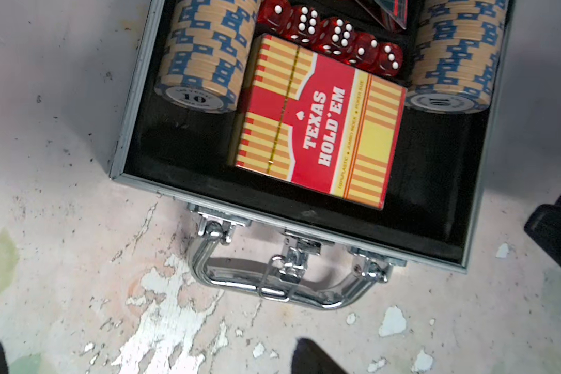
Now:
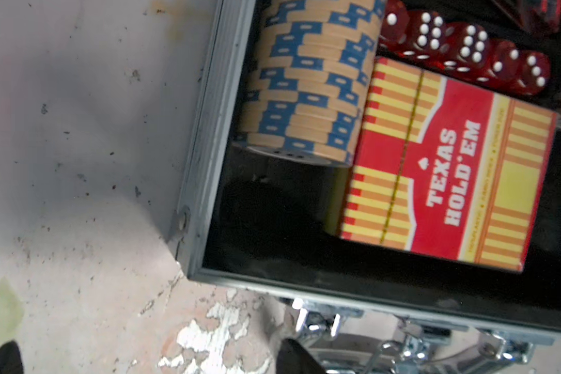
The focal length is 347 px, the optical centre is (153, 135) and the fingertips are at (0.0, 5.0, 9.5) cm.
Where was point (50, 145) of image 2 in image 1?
[43, 126]
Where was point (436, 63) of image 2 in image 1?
[317, 46]
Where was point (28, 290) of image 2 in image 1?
[23, 238]
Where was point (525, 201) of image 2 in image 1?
[382, 152]
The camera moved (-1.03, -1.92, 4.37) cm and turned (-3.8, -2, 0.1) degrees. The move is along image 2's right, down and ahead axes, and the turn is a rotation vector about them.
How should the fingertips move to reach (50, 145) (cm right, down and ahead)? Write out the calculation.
Match in image 1: (43, 126)
Lens distortion: small
Without the rotation = (43, 126) rotated by (3.8, 2, -0.1) degrees = (56, 103)
Parallax in y = 103 - 145 = -42 px
Pixels from centre = 103 - 135 = -32 px
Depth = (focal length * move down - pixels from centre * move ahead) / parallax = (347 * (-1.92) - (-32) * 4.37) / (-42) = (-666.24 - (-139.84)) / (-42) = -526.4 / (-42) = 12.5 cm
Right of the camera = (x - centre x) * depth / focal length = (50 - 153) * 12.5 / 347 = -3.7 cm
Down from the camera = (y - centre y) * depth / focal length = (145 - 135) * 12.5 / 347 = 0.4 cm
From the fingertips = (right, down, depth) - fingertips = (-3.7, 0.4, 12.5) - (0.0, 5.0, 9.5) = (-3.7, -4.6, 3.0) cm
Would closing now pinch that exact spot? no
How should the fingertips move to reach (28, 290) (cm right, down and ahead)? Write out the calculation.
Match in image 1: (23, 238)
Lens distortion: small
Without the rotation = (23, 238) rotated by (3.8, 2, -0.1) degrees = (39, 213)
Parallax in y = 213 - 290 = -77 px
Pixels from centre = 213 - 135 = 78 px
Depth = (focal length * move down - pixels from centre * move ahead) / parallax = (347 * (-1.92) - 78 * 4.37) / (-77) = (-666.24 - 340.86) / (-77) = -1007.1 / (-77) = 13.1 cm
Right of the camera ~ -4.7 cm
Down from the camera ~ 5.5 cm
From the fingertips = (right, down, depth) - fingertips = (-4.7, 5.5, 13.1) - (0.0, 5.0, 9.5) = (-4.7, 0.5, 3.6) cm
Would closing now pinch that exact spot? no
